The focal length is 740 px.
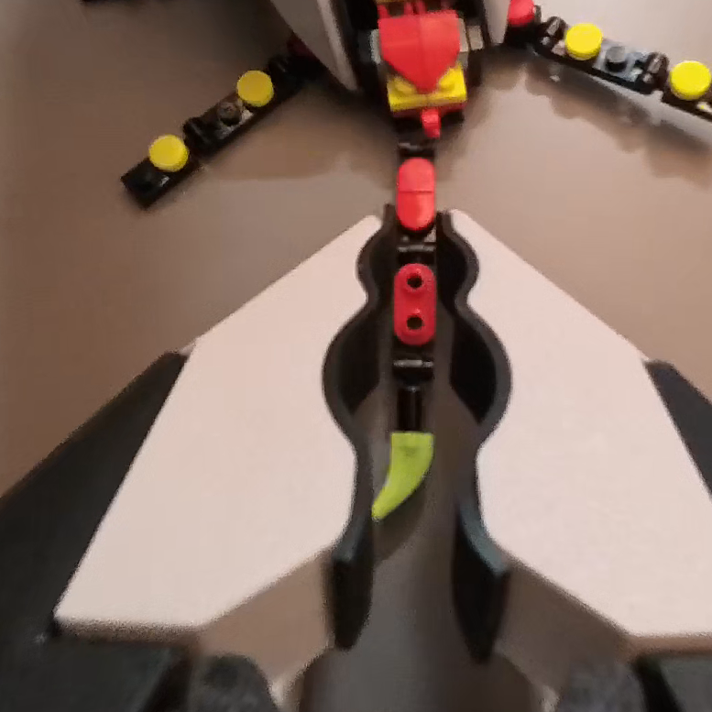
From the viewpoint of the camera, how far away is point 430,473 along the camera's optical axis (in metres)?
0.150

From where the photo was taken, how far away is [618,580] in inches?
2.69

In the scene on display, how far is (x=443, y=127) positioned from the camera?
16.3cm

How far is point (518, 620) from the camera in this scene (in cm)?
7.4

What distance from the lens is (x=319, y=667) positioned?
0.146m

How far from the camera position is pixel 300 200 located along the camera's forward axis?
0.540 feet

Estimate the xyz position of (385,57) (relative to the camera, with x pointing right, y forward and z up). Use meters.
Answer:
(0.007, 0.146, 0.062)

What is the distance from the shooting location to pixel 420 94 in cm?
14.9

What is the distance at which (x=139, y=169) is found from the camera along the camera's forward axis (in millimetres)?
164

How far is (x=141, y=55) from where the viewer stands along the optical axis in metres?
0.177
